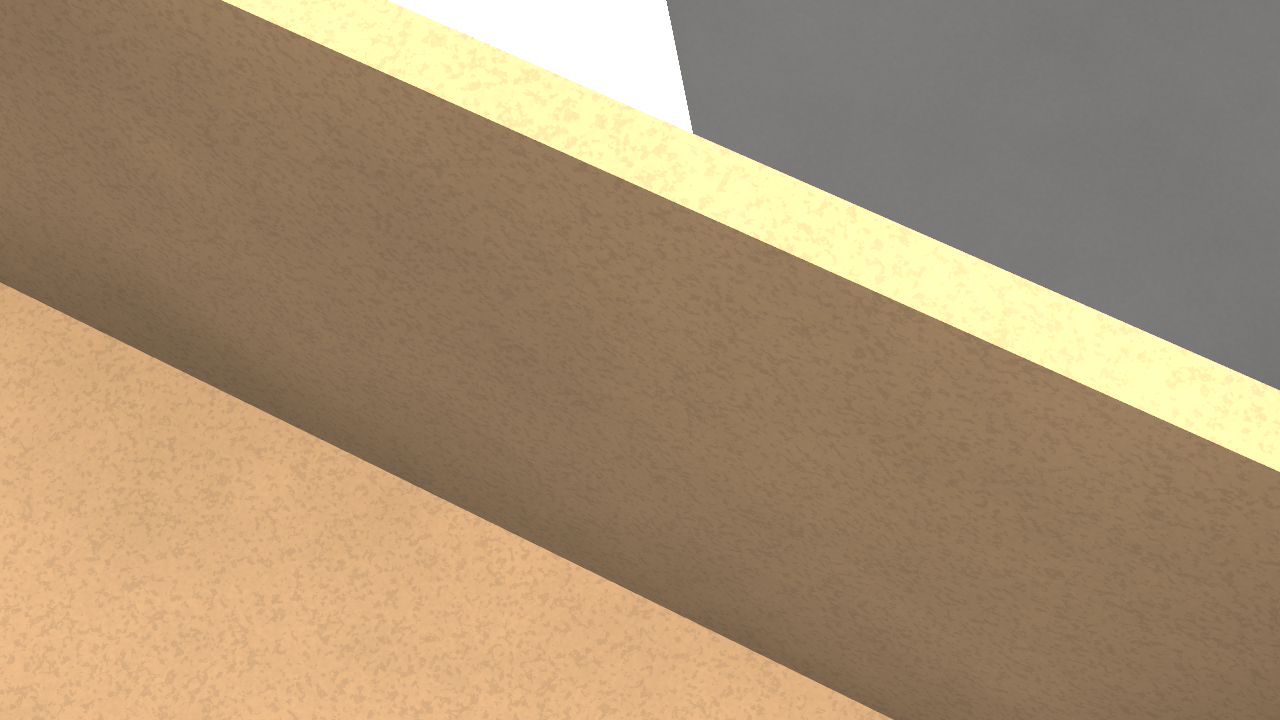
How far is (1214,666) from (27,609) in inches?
6.93

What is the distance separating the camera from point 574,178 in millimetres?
213

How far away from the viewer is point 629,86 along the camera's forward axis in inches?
14.10

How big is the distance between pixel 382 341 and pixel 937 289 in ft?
0.321

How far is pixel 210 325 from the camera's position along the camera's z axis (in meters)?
0.304

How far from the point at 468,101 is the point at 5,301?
0.149 metres

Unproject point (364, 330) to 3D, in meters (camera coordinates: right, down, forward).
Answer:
(-0.038, -0.004, 0.276)

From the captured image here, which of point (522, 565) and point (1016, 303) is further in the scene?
point (522, 565)

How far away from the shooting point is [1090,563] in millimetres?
230

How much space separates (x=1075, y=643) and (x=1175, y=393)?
60 mm

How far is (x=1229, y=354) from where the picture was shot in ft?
1.107

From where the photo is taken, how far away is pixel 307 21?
0.711 ft

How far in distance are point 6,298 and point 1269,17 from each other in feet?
0.748

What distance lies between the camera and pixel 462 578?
0.313m

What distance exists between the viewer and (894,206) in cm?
34.9

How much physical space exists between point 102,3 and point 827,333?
9.1 cm

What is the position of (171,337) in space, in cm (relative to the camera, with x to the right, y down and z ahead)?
(-7.3, -0.4, 31.7)

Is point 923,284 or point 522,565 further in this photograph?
point 522,565

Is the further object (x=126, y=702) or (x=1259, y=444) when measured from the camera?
(x=126, y=702)

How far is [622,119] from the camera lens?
0.212 m

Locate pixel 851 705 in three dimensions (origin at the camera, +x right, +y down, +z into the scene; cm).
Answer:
(3.2, 5.2, 30.4)
